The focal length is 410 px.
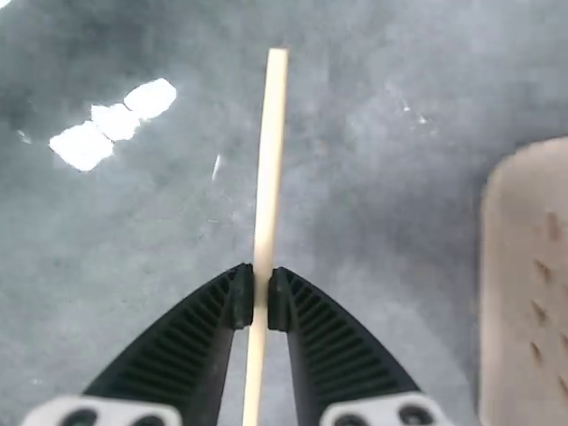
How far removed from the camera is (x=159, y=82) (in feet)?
0.437

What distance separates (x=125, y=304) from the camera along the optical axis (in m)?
0.171

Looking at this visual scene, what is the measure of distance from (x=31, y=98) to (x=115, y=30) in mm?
37

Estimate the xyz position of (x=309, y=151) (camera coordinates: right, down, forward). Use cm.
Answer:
(0.9, -2.2, 14.3)

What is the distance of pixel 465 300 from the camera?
0.169 m

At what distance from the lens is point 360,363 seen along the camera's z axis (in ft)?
0.294

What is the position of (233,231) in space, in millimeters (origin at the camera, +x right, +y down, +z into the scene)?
(-19, 7, 156)

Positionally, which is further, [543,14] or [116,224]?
[116,224]

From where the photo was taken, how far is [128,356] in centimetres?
8.9

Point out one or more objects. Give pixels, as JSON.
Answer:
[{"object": "single wooden chopstick", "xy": [268, 158]}]

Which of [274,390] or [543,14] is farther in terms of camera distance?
[274,390]

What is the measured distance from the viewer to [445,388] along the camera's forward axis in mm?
189

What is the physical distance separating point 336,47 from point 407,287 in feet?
0.320

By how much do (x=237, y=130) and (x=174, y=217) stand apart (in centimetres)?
4.2

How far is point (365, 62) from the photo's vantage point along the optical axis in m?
0.130

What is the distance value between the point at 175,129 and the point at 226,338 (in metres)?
0.073

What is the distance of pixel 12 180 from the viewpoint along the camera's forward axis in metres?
0.148

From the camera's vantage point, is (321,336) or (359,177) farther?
(359,177)
